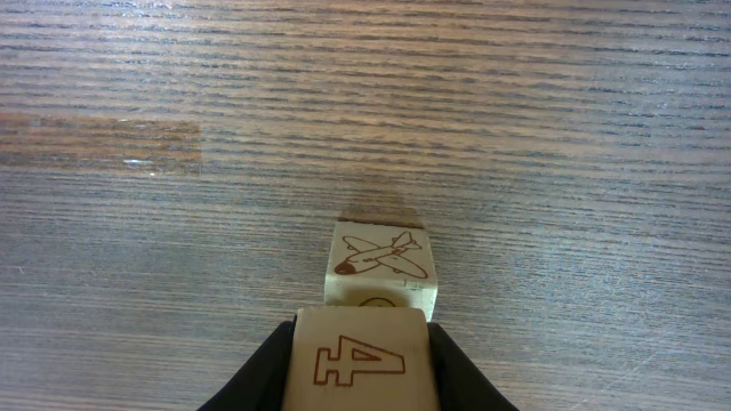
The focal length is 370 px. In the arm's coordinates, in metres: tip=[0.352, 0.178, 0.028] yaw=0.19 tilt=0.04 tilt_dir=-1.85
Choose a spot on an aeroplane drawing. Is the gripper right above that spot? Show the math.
Aeroplane drawing: pixel (374, 256)
Spot straight below the gripper: (362, 318)
Gap right in the picture ≈ 0.003 m
Gap up in the picture ≈ 0.013 m
Picture right, in the arm's axes = (cos(yaw), sin(yaw)) = (cos(0.19), sin(0.19)) = (0.982, 0.189)
Picture up, in the arm's axes = (-sin(yaw), cos(yaw)) = (-0.189, 0.982)
Move = gap right × picture right + gap up × picture up = 0.003 × (0.982, 0.189) + 0.013 × (-0.189, 0.982) = (0.000, 0.013) m
Goal = tip + move = (0.352, 0.178) + (0.000, 0.013) = (0.352, 0.191) m
Distance to move = √(0.000² + 0.013²) = 0.013 m
Lined up (within 0.02 m)? 0.013 < 0.02, so yes
